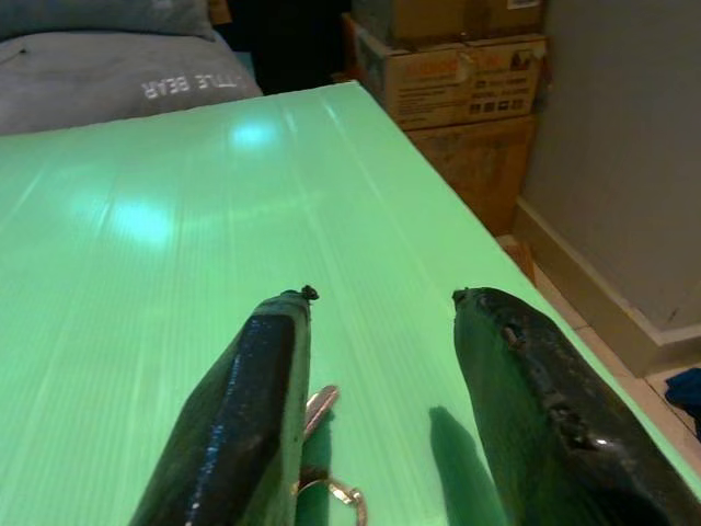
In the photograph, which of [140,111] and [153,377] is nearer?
[153,377]

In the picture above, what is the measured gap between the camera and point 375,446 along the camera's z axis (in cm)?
13.7

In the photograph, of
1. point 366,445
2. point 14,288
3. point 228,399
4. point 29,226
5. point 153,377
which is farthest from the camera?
point 29,226

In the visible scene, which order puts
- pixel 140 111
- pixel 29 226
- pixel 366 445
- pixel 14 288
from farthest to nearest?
pixel 140 111
pixel 29 226
pixel 14 288
pixel 366 445

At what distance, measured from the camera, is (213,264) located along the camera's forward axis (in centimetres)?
21.4

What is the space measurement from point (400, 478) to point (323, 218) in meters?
0.143

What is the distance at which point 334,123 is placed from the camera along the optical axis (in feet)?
1.147

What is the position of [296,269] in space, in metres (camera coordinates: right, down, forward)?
(-0.025, 0.005, 0.207)

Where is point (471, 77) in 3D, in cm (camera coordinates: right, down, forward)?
(22.8, -33.8, 82.6)

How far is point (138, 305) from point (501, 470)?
0.546ft

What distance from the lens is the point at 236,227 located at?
239mm

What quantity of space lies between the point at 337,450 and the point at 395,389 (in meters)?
0.029

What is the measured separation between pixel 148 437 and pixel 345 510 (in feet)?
0.225

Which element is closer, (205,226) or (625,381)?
(205,226)

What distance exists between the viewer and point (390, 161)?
290 millimetres

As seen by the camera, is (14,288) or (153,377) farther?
(14,288)

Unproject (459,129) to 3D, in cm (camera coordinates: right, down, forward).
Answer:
(21.6, -25.2, 87.0)

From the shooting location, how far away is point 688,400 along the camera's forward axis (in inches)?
29.20

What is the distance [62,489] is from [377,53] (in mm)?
848

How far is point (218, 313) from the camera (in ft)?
0.611

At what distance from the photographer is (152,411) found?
15.1 cm

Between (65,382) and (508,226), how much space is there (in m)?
1.003

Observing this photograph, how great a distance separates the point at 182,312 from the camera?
188 mm
